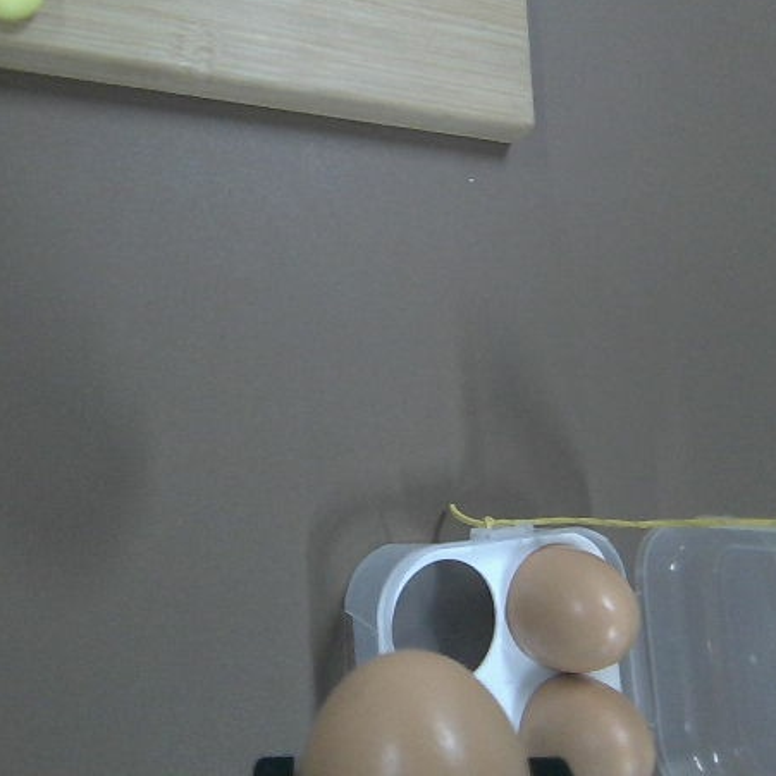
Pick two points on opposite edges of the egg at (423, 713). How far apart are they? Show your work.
Physical size ≈ 3.5 cm
Edge pixels: (319, 713), (503, 713)
Size in pixels = 503 - 319 = 184 px
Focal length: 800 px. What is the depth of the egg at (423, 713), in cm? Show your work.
Depth = focal length × physical size / size in pixels = 800 × 3.5 / 184 = 15.2 cm
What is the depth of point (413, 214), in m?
0.33
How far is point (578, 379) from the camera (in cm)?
35.0
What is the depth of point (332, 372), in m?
0.30
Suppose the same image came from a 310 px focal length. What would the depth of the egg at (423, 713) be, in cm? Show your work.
Depth = focal length × physical size / size in pixels = 310 × 3.5 / 184 = 5.9 cm
